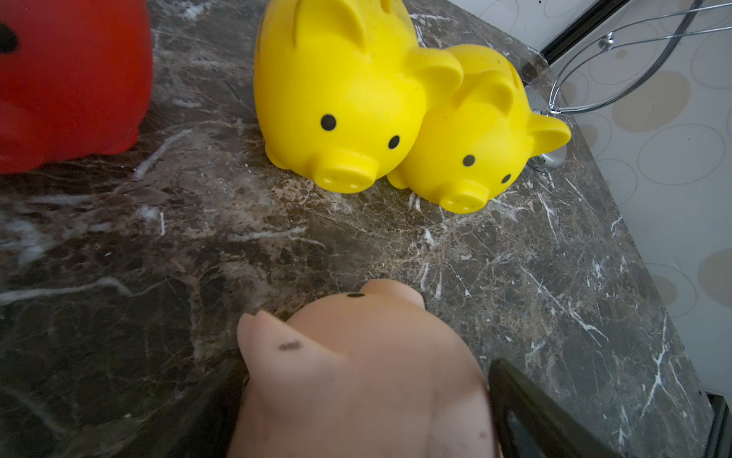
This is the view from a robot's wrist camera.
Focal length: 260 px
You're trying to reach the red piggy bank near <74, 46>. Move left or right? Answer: Left
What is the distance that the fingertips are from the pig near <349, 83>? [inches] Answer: 4.4 inches
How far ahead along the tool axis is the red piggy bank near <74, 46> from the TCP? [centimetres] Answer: 3.2 centimetres
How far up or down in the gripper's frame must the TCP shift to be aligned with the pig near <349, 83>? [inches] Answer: 3.6 inches up
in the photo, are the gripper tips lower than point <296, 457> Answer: No
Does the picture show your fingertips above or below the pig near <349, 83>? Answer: Below
